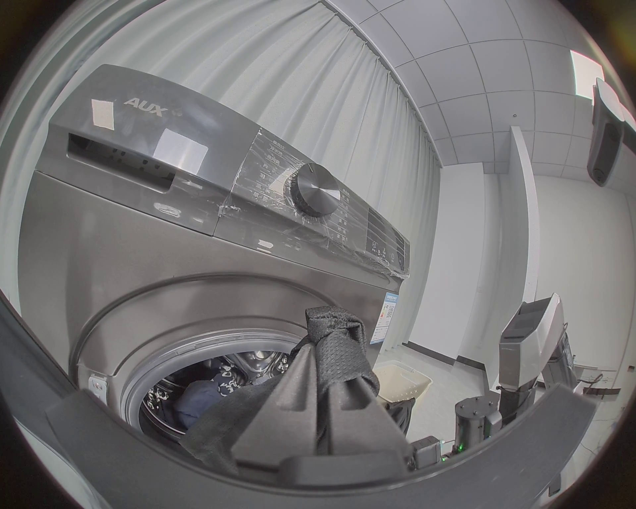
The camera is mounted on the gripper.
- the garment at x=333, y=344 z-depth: 7.8 cm.
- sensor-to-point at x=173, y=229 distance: 11.8 cm.
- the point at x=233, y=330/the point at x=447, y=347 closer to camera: The point at x=233, y=330.
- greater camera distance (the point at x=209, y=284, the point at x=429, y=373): The point at x=429, y=373.
